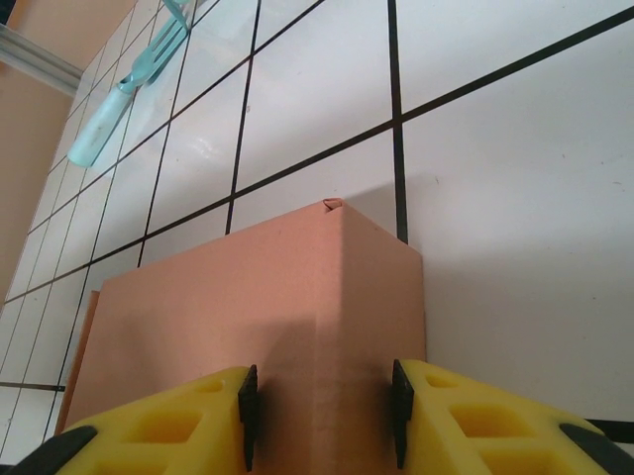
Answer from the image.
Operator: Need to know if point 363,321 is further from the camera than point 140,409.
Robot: yes
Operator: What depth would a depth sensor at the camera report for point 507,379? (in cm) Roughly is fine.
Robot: 9 cm
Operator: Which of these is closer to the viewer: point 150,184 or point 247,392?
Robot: point 247,392
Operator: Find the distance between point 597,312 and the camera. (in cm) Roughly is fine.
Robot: 9 cm
